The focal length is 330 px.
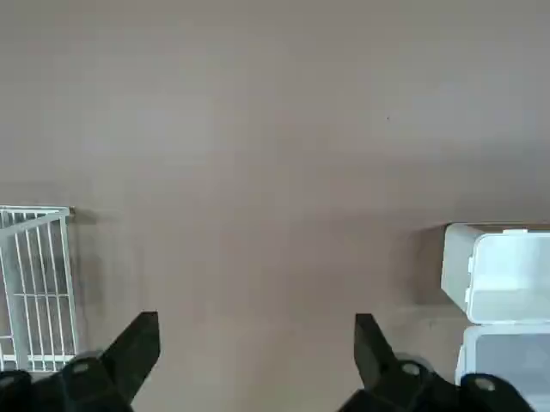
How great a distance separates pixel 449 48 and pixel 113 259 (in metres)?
0.692

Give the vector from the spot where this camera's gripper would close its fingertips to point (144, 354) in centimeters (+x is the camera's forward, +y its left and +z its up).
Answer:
(-2.9, 4.2, -0.5)

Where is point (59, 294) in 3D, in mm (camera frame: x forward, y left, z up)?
(618, 405, -157)

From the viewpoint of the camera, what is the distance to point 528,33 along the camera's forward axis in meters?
0.542

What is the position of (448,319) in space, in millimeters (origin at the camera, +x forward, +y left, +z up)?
(639, -331, -211)

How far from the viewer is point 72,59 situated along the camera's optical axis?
545 millimetres

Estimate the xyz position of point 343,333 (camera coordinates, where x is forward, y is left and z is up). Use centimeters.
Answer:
(64.3, -12.9, -23.8)

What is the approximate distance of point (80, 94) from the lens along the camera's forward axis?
0.556 metres

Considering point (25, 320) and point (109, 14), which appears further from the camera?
point (25, 320)

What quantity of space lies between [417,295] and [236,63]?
1.737ft

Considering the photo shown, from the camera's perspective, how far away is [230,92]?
557 mm

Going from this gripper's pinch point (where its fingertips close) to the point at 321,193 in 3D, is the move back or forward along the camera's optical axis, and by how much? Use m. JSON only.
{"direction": "forward", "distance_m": 0.435}

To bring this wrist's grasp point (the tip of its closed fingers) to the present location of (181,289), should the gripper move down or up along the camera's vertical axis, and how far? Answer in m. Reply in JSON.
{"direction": "down", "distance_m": 0.097}

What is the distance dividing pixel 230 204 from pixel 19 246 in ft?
1.292

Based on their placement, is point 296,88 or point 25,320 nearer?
point 296,88

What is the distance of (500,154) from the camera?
0.581 meters

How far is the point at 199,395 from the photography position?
66.8 cm

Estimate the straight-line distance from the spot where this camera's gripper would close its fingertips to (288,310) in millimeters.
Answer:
498

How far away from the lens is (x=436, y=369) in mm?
659

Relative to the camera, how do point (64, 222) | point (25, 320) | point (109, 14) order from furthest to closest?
point (25, 320)
point (64, 222)
point (109, 14)

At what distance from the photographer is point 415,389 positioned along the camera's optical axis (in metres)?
0.085

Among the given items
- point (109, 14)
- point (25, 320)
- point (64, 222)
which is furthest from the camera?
point (25, 320)

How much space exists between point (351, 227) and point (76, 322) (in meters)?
0.551

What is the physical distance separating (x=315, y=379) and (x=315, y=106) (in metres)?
0.525

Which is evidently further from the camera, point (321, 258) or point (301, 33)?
point (321, 258)

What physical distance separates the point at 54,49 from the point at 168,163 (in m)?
0.257

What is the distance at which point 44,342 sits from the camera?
2.098ft
